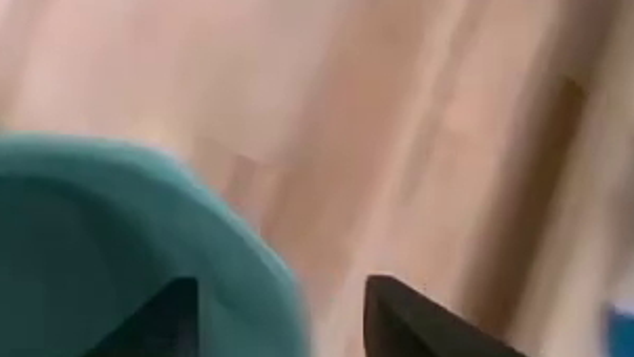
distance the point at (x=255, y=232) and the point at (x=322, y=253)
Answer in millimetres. about 24 millimetres
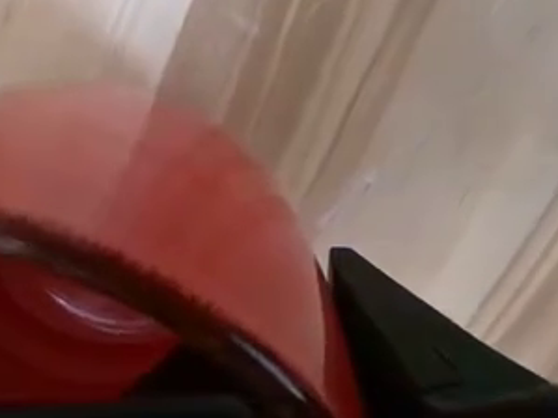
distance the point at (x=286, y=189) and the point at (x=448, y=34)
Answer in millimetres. about 54 millimetres
